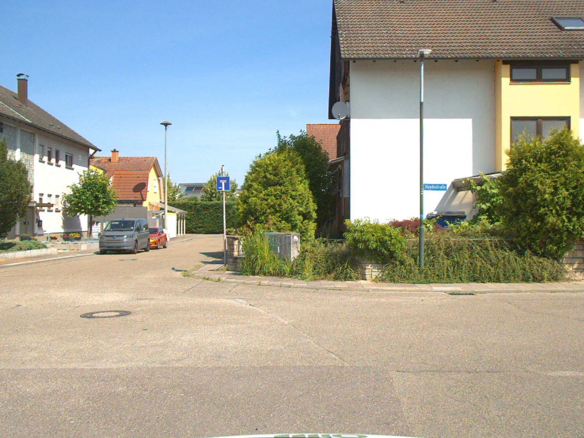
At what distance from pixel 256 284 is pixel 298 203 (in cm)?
762

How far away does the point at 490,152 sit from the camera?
69.2ft

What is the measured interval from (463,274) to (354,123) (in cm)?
882

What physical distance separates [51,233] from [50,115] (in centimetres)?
1160

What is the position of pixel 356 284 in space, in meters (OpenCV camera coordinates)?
(1.46, 1.42, 13.46)

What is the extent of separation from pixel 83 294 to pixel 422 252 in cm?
763

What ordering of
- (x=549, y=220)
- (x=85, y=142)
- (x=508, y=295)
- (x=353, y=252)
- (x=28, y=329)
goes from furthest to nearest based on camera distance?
1. (x=85, y=142)
2. (x=353, y=252)
3. (x=549, y=220)
4. (x=508, y=295)
5. (x=28, y=329)

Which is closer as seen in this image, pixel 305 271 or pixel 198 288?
pixel 198 288

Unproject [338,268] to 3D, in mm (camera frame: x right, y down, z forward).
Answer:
(1136, 1151, 14486)

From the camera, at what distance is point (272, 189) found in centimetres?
2141

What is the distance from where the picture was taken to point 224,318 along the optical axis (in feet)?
29.3

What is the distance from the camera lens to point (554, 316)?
9118 millimetres

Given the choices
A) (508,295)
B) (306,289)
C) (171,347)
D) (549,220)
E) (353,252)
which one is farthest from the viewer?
(353,252)

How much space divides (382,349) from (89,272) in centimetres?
1336

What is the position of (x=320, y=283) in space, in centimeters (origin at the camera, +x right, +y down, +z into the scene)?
(66, 142, 1354)

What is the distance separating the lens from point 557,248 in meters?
14.0

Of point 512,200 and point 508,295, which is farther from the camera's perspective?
point 512,200

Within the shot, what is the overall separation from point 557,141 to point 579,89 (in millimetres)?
7532

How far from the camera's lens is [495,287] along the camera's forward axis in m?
13.0

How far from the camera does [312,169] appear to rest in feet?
89.9

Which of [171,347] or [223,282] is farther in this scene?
[223,282]

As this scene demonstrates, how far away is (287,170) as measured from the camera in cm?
2147

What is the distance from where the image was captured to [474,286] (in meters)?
13.1
